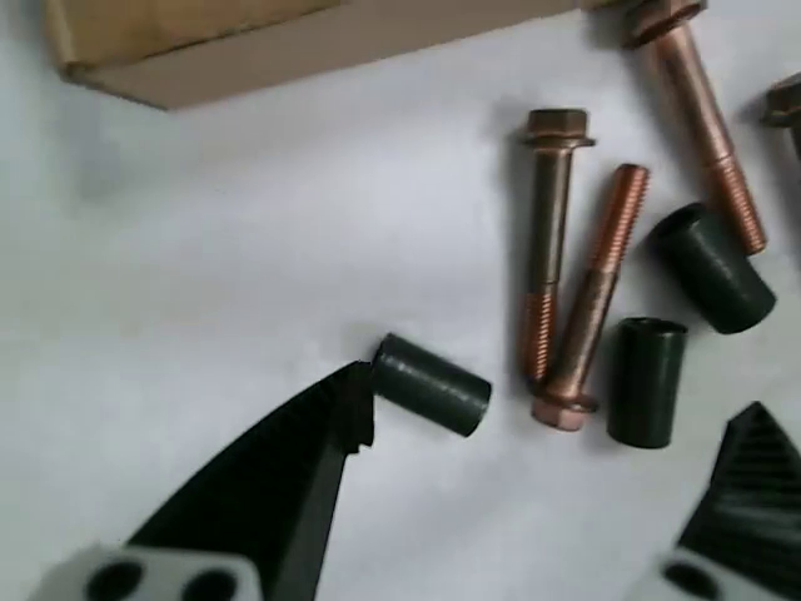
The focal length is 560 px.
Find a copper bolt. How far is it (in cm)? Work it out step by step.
Location: (563, 406)
Endpoints: (557, 427), (647, 172)
Apparent span = √((647 − 557)² + (427 − 172)²) = 270 px
True span ≈ 7.5 cm
Distance from the camera = focal length × true span ÷ apparent span = 560 × 7.5 ÷ 270 = 15.6 cm
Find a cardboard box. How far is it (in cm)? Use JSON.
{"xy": [159, 53], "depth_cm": 11.3}
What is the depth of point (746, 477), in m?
0.092
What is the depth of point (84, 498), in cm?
18.2
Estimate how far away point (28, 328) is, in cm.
17.3
